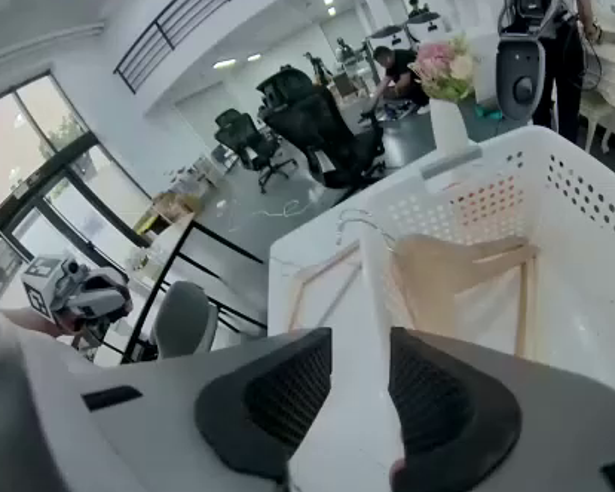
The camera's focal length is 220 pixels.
Operator: How far into the scene is the surface at (x=376, y=130), counting from the camera? (Unit: meters) Return JSON.
Robot: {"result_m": 1.33}
Operator: How far into the scene is the surface at (x=329, y=220), counting from the camera? (Unit: meters) Return JSON.
Robot: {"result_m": 0.64}
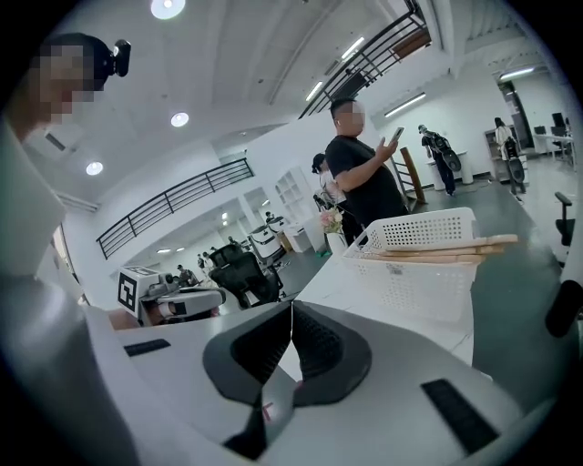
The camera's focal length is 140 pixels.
Operator: How far into the scene is the surface at (x=180, y=305), counting from the camera? (Unit: meters) Return JSON.
Robot: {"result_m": 0.16}
Operator: How far into the scene is the surface at (x=314, y=152), counting from the camera? (Unit: meters) Return JSON.
Robot: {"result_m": 2.28}
